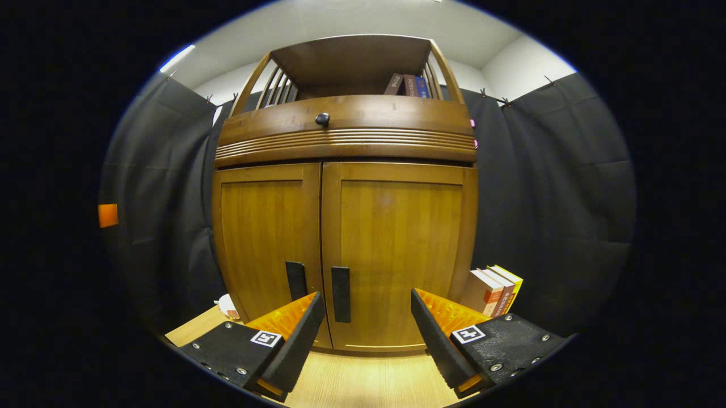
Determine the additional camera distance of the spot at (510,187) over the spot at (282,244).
By about 489 millimeters.
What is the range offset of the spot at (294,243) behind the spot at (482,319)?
Looks like 231 millimeters.
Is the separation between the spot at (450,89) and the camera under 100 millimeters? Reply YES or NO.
NO
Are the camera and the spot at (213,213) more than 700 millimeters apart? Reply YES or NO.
NO
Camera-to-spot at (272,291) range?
About 316 millimeters from the camera.
